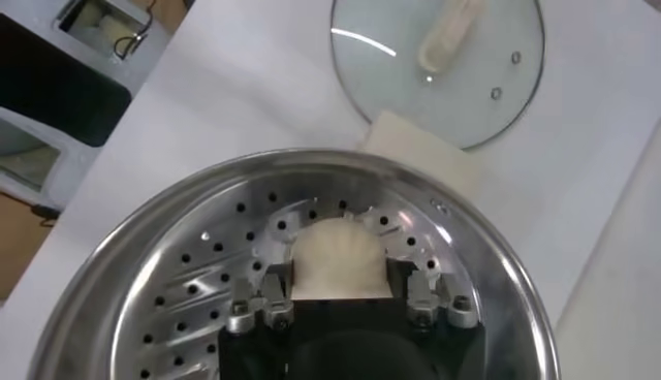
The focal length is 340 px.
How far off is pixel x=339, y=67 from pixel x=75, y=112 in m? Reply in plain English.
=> A string stretched from pixel x=75, y=112 to pixel x=339, y=67 would measure 0.713 meters.
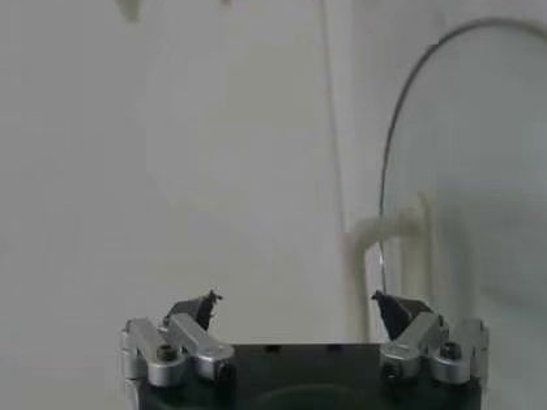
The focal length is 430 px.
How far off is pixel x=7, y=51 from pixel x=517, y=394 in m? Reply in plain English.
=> A string stretched from pixel x=517, y=394 to pixel x=7, y=51 would measure 0.635 meters.
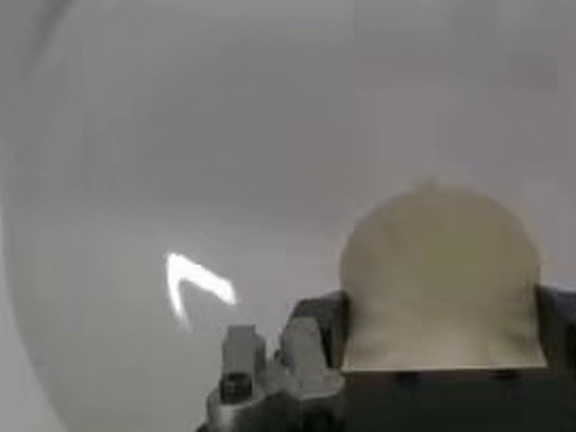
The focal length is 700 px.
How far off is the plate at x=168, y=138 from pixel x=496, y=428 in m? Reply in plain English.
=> A string stretched from pixel x=496, y=428 to the plate at x=168, y=138 would measure 0.229 meters.
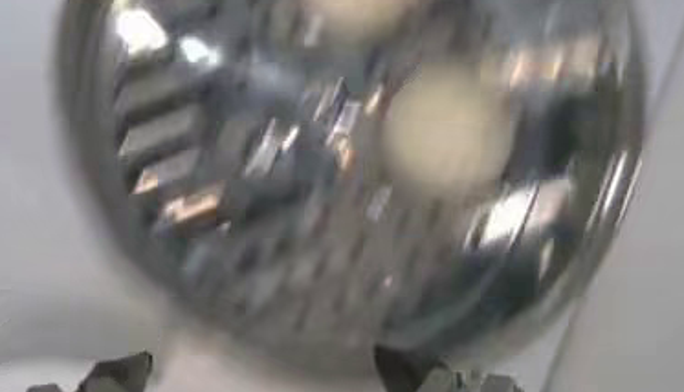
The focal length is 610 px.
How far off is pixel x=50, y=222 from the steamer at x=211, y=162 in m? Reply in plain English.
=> A string stretched from the steamer at x=211, y=162 to pixel x=50, y=222 would measure 0.184 meters.
